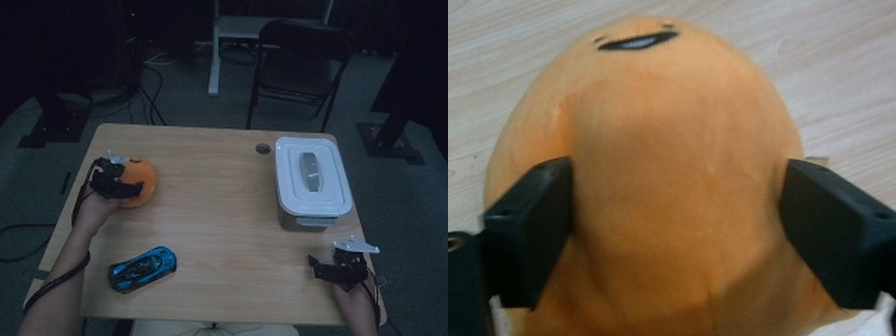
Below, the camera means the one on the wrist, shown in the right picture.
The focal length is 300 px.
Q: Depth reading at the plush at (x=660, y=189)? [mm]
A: 98mm
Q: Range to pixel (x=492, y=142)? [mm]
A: 199mm
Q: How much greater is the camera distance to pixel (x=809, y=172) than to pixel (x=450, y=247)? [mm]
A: 34mm
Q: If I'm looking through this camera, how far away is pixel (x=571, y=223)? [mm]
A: 97mm
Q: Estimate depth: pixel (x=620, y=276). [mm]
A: 93mm
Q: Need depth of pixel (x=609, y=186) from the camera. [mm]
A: 98mm
